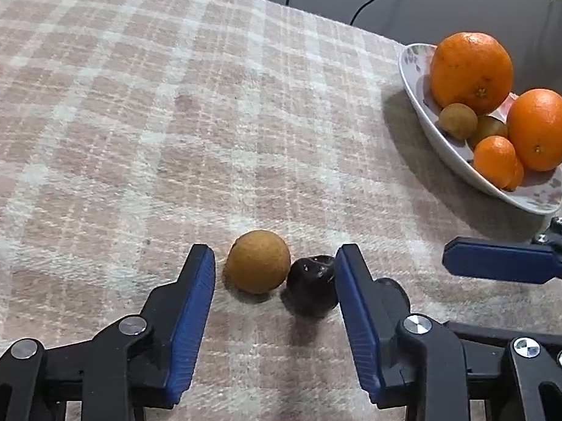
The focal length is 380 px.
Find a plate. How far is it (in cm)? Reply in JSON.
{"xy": [542, 191], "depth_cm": 24.3}
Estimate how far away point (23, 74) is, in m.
0.174
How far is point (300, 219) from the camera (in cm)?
17.9
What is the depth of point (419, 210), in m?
0.213
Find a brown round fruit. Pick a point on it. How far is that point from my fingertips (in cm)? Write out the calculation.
Where the fingertips would meet: at (275, 256), depth ≈ 13.1 cm
Brown round fruit: at (257, 263), depth ≈ 13.3 cm
Forward = object depth − fingertip depth = 13.3 − 13.1 = 0.2 cm
Right of the fingertips ≈ -0.7 cm
Down from the fingertips ≈ 0.3 cm
Distance = √(forward² + right² + down²) = √(0.2² + (-0.7)² + 0.3²) = 0.8 cm
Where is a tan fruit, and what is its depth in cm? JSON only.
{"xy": [488, 125], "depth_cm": 26.0}
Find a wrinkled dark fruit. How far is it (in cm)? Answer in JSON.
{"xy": [312, 292], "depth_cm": 13.7}
